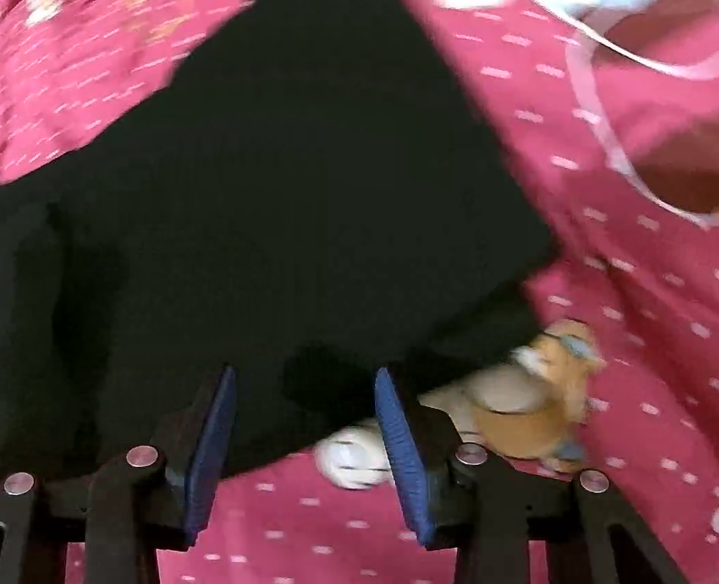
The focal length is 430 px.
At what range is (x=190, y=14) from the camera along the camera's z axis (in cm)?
19.5

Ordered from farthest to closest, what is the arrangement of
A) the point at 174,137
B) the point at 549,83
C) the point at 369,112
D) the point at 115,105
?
1. the point at 115,105
2. the point at 174,137
3. the point at 369,112
4. the point at 549,83

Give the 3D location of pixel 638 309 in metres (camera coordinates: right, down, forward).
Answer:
(0.095, 0.007, 0.121)

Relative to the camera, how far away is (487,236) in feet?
0.419

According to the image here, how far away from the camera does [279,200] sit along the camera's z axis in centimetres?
15.5

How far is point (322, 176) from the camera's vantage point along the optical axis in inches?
5.92

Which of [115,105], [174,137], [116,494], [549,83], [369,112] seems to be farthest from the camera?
[115,105]

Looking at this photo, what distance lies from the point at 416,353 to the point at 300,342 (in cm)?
4.0

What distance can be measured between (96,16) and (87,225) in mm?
197

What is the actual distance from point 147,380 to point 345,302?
95 millimetres

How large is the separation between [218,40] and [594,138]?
0.171 meters

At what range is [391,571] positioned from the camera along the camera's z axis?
5.03 inches

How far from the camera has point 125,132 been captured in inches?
7.50

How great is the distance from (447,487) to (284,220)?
112mm

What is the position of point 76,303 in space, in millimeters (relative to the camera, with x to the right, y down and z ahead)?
(-146, 8, 185)

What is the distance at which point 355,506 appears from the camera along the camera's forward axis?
0.449 ft

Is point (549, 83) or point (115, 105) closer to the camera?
point (549, 83)

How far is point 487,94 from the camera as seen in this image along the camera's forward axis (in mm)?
133

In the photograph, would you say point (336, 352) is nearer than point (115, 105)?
Yes

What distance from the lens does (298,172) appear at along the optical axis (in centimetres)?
15.4

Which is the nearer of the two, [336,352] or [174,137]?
[336,352]

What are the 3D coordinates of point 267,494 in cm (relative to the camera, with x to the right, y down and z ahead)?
(-3.3, 7.8, 14.7)

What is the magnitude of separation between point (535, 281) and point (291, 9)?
0.486 ft
